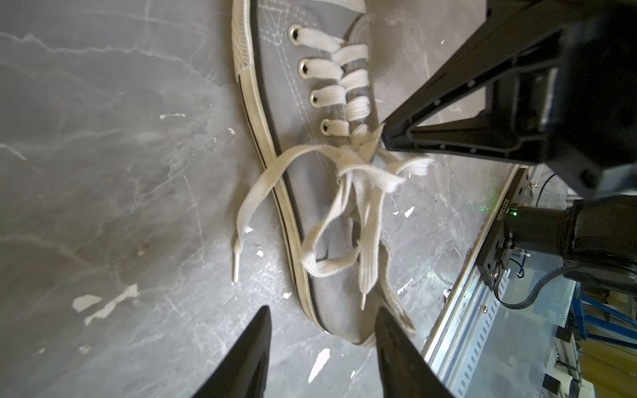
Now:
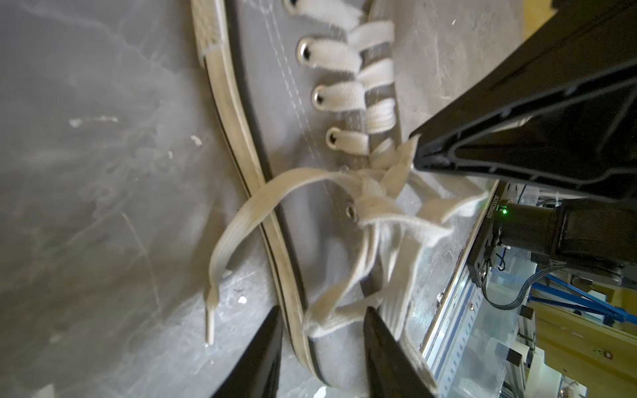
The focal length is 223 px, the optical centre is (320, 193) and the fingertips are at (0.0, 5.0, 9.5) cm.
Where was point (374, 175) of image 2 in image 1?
[352, 148]
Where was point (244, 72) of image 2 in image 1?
[263, 82]
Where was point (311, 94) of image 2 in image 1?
[308, 96]
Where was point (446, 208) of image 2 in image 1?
[399, 165]
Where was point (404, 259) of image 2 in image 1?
[373, 206]
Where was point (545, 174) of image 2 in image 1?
[481, 146]
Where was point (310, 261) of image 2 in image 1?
[309, 218]
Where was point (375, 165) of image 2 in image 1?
[354, 143]
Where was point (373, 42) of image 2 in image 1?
[351, 59]
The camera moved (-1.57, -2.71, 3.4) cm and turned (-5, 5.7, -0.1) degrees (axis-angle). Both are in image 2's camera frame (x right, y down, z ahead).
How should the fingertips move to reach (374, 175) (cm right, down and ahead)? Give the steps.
In image 1: (352, 148)
Lens distortion: small
Without the rotation = (352, 148) rotated by (5, -5.7, 0.1) degrees = (330, 128)
Disparity in y = 128 - 175 = -47 px
Pixels from centre = 128 - 193 = -65 px
Depth = (focal length × move down - pixels from centre × move ahead) / disparity = (223 × (-2.71) - (-65) × 3.4) / (-47) = (-604.33 - (-221)) / (-47) = -383.33 / (-47) = 8.2 cm
Right of the camera = (x - centre x) × depth / focal length = (374 - 320) × 8.2 / 223 = 2.0 cm
Down from the camera = (y - centre y) × depth / focal length = (175 - 193) × 8.2 / 223 = -0.7 cm
Offset = (right, down, depth) - fingertips = (2.0, -0.7, 8.2) - (0.0, 5.0, 9.5) = (2.0, -5.7, -1.3) cm
Is that point where the fingertips would close? no
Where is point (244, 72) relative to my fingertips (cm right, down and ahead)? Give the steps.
In image 1: (263, 82)
Lens distortion: small, but non-square pixels can throw off triangulation
Depth by eye ≈ 7.9 cm
Right of the camera ≈ -2.7 cm
Down from the camera ≈ -4.0 cm
Offset = (right, down, depth) - fingertips = (-2.7, -4.0, 7.9) - (0.0, 5.0, 9.5) = (-2.7, -9.0, -1.6) cm
Is that point where the fingertips would close? no
